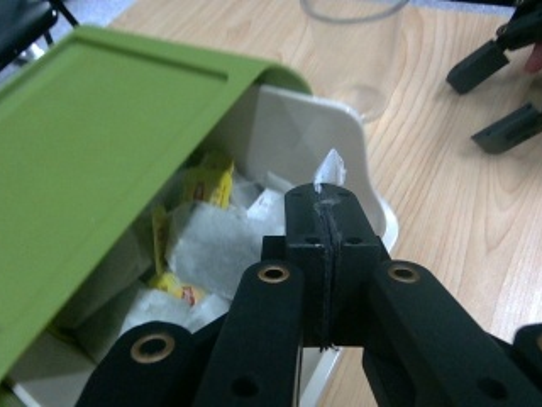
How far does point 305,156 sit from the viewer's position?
0.174m

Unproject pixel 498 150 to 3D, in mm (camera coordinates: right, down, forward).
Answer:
(155, -36, 243)

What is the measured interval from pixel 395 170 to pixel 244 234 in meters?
0.143

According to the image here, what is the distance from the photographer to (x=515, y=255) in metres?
0.212

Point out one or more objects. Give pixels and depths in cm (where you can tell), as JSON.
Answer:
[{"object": "white paper tag", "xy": [329, 170]}, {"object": "green-lidded white box", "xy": [51, 170], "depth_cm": 14.3}]

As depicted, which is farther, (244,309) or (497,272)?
(497,272)

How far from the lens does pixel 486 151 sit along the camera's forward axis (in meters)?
0.252

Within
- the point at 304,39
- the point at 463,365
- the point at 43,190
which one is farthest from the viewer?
the point at 304,39

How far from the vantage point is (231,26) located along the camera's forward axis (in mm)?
413

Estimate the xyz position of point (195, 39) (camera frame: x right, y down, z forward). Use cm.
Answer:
(-8.4, -18.2, 41.2)

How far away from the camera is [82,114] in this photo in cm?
15.9

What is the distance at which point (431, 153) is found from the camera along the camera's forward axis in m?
0.265

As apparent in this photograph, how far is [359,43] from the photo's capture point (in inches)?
9.07

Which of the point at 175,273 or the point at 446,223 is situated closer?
the point at 175,273

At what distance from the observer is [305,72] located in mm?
343

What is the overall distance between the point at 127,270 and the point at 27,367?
0.208 ft

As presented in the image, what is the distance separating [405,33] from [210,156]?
10.07 inches

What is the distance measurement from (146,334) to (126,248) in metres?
0.128
